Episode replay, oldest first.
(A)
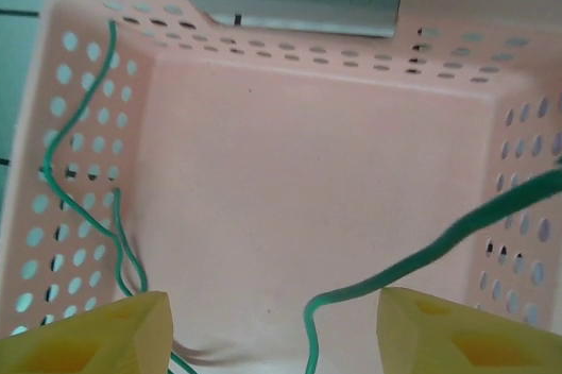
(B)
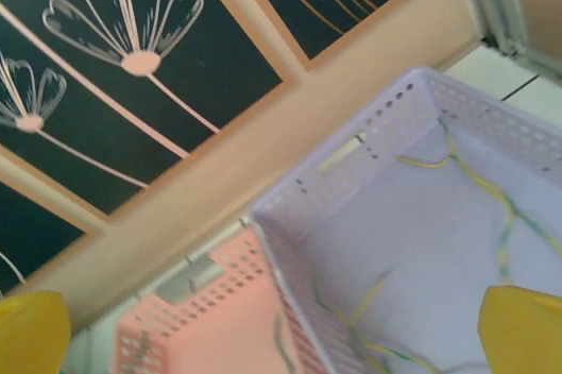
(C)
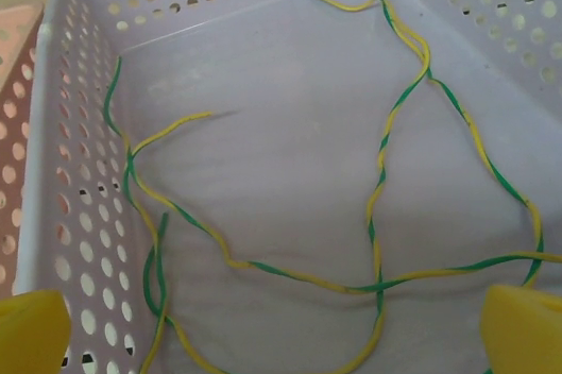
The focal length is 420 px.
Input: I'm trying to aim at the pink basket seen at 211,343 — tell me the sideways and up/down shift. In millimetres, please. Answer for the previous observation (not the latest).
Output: Left by 64 mm; down by 342 mm
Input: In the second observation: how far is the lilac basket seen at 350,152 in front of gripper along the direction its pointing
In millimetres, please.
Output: About 366 mm
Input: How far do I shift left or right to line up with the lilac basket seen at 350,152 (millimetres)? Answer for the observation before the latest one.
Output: Right by 95 mm
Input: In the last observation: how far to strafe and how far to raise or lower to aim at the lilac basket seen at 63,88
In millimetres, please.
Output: Left by 109 mm; up by 6 mm
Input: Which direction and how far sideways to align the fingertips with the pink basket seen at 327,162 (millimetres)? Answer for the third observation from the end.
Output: Right by 31 mm
